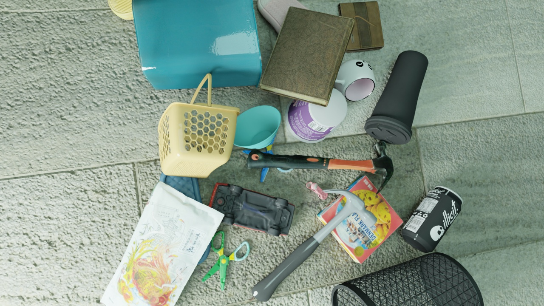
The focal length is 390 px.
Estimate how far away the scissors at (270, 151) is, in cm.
87.6
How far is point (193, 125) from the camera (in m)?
0.69
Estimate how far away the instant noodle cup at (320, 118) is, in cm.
85.1
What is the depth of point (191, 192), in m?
0.77
